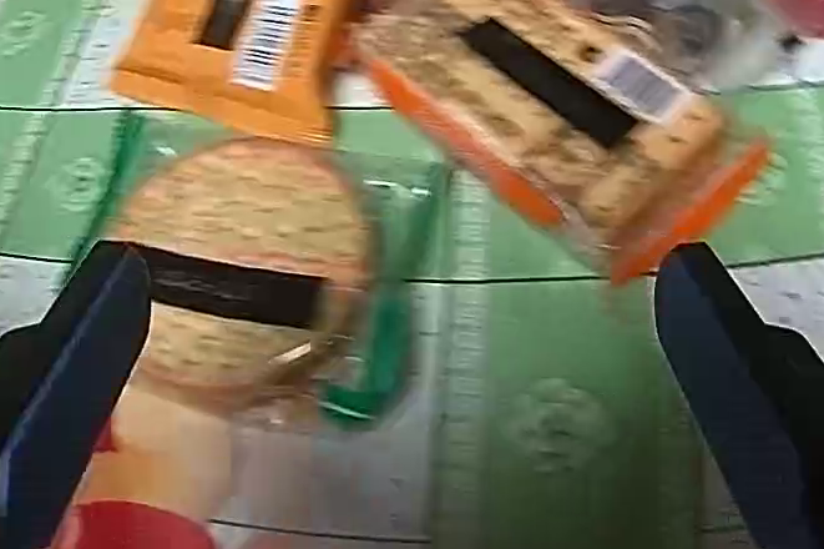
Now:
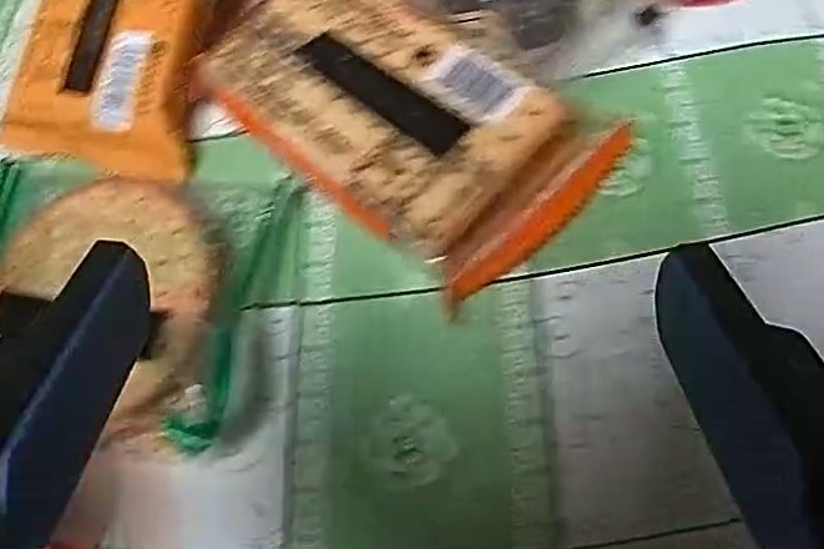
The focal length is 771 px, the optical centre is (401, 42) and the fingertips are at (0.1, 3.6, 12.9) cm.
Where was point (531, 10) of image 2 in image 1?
[694, 22]
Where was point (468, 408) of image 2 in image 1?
[622, 394]
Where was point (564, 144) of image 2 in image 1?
[716, 151]
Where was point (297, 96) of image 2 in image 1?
[461, 76]
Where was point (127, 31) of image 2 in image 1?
out of view
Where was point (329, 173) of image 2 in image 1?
[499, 154]
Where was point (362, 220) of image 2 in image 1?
[522, 204]
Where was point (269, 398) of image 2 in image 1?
[415, 373]
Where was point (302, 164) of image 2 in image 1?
[465, 142]
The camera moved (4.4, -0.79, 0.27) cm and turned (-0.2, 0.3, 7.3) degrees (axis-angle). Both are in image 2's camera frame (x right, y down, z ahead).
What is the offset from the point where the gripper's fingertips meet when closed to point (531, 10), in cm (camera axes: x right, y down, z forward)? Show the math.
Match in image 1: (694, 22)
Lens distortion: too large to triangulate
Depth by eye ≈ 20.0 cm
Right of the camera = (x − centre x) × depth / focal length = (531 − 401) × 20.0 / 771 = 3.4 cm
Down from the camera = (y − centre y) × depth / focal length = (10 − 42) × 20.0 / 771 = -0.8 cm
From the fingertips = (right, down, depth) − fingertips = (3.4, -0.8, 20.0) − (0.1, 3.6, 12.9) = (3.3, -4.4, 7.1) cm
Between the fingers? no
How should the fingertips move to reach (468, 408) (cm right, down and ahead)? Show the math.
Match in image 1: (622, 394)
Lens distortion: too large to triangulate
Depth by eye ≈ 15.7 cm
Right of the camera ≈ 1.5 cm
Down from the camera ≈ 8.1 cm
From the fingertips = (right, down, depth) − fingertips = (1.5, 8.1, 15.7) − (0.1, 3.6, 12.9) = (1.4, 4.5, 2.8) cm
Between the fingers? no
